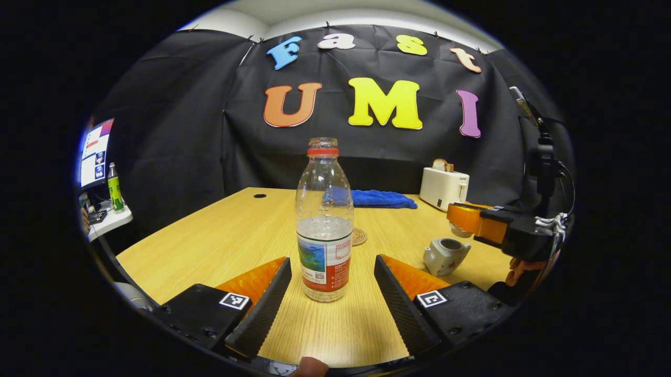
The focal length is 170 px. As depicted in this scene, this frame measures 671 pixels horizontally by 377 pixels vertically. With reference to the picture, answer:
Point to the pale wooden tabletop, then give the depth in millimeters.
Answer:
(209, 246), 249 millimeters

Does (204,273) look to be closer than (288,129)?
Yes

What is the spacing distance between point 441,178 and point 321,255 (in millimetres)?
517

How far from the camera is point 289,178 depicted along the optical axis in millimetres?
731

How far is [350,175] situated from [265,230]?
16.92 inches

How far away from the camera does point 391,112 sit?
59.6 centimetres

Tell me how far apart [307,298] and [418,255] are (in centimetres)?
21.1

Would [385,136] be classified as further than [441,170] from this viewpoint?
Yes

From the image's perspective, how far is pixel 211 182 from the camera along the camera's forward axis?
0.678 meters

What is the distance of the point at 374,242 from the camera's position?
31.7cm

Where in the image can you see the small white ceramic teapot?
(445,255)

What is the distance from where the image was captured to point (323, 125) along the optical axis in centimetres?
65.9

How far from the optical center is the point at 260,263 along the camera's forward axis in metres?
0.234

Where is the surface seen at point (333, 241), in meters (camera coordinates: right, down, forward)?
(-0.001, 0.048, 0.139)

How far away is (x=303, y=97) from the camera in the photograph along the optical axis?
653 millimetres

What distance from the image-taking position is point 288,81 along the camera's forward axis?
65.0cm

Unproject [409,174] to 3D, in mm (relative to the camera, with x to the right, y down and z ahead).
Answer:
(311, -84, 642)

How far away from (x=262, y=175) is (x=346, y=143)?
0.427 m

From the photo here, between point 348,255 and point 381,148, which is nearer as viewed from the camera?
point 348,255
